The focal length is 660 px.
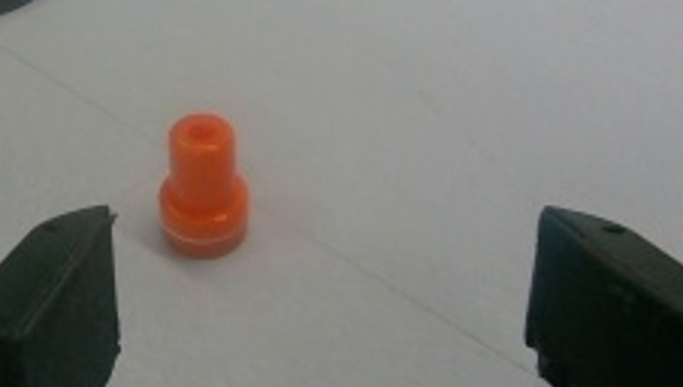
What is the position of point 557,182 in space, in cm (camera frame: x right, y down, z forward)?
(7.1, -0.3, 23.0)

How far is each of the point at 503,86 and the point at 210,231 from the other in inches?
5.53

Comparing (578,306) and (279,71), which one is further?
(279,71)

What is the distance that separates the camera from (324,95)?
251 mm

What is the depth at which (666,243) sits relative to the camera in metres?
0.216

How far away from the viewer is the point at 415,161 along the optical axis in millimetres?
230

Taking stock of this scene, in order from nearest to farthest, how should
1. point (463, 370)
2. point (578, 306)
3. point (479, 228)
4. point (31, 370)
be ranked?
point (31, 370) → point (578, 306) → point (463, 370) → point (479, 228)

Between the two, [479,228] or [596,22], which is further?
[596,22]

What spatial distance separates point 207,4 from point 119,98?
75 millimetres

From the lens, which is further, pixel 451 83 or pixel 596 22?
pixel 596 22

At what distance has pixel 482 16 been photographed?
0.303 meters

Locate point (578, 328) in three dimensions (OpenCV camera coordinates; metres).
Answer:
(0.031, 0.018, 0.090)

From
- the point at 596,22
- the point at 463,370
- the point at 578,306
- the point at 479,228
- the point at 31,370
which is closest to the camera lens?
the point at 31,370

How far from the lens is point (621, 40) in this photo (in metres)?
0.300

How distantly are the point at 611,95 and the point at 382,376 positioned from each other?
16.1cm

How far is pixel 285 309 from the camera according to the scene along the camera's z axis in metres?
0.180

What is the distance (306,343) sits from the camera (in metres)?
0.173

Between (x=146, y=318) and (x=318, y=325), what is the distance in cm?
4.7

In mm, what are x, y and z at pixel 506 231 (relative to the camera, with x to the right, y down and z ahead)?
(50, 12, 211)

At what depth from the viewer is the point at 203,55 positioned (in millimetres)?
262

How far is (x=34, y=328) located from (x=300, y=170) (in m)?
0.157

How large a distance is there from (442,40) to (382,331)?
0.151m

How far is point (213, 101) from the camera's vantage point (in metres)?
0.241
